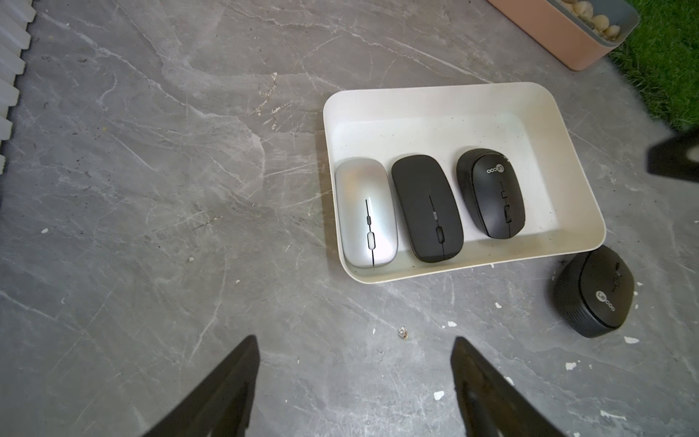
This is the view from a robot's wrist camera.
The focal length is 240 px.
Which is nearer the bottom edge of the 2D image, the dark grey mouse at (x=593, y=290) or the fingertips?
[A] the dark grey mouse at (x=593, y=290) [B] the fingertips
[B] the fingertips
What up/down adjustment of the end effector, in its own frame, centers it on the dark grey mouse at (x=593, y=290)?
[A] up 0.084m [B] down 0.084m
[B] down 0.084m
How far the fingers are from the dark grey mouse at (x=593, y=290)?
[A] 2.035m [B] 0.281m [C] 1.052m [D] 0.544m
[B] 0.281m
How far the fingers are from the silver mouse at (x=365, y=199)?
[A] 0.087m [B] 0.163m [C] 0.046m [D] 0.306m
[B] 0.163m
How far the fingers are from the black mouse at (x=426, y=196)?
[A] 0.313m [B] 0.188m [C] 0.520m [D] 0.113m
[B] 0.188m
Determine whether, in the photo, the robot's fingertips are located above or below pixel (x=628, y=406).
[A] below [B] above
[B] above
